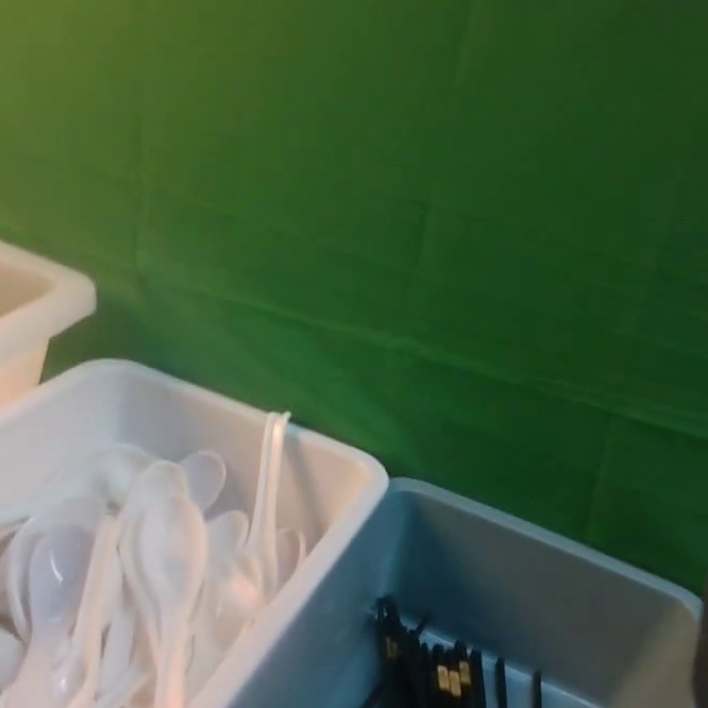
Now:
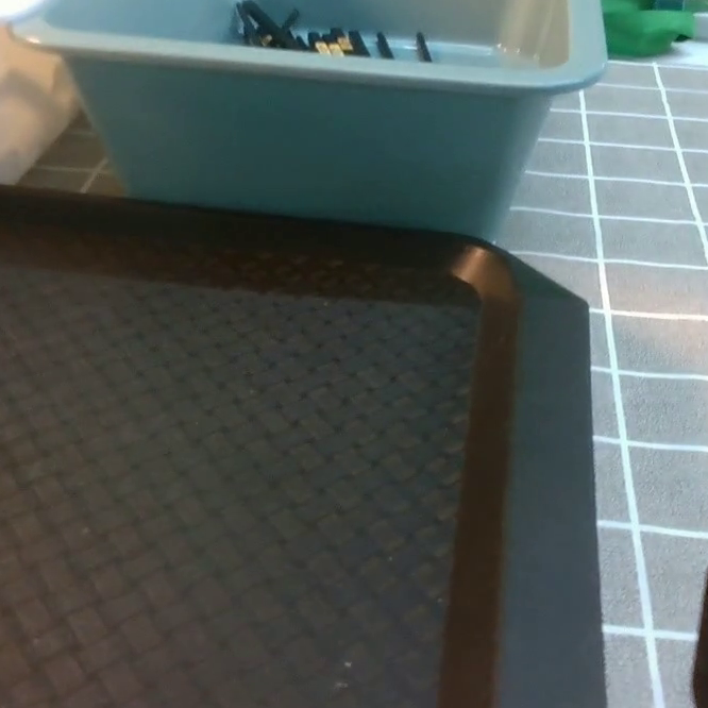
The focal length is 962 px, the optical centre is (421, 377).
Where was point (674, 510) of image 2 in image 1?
out of view
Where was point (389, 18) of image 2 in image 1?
[520, 650]
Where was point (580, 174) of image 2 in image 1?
out of view
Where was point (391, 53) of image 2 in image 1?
[506, 694]
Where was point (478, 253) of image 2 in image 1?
out of view
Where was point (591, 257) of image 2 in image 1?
out of view
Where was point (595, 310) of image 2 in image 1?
out of view
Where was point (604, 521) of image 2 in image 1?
out of view
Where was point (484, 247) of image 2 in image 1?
out of view
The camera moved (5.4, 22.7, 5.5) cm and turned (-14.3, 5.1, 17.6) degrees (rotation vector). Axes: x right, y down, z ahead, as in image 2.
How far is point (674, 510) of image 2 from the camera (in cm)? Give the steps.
Match in image 1: out of view, so can't triangulate
Estimated depth ≈ 32.4 cm
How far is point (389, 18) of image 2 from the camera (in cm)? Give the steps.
Match in image 1: (520, 650)
Lens distortion: small
With the camera's turn undone = (520, 650) rotated by (14.3, -5.1, -17.6) degrees = (472, 378)
Disparity in y = 378 - 18 = 360 px
Pixels from centre = 378 - 377 = 1 px
Depth = (focal length * move down - pixels from centre * move ahead) / disparity = (962 * 22.7 - 1 * 5.5) / 360 = (21837.4 - 5.5) / 360 = 21831.9 / 360 = 60.6 cm
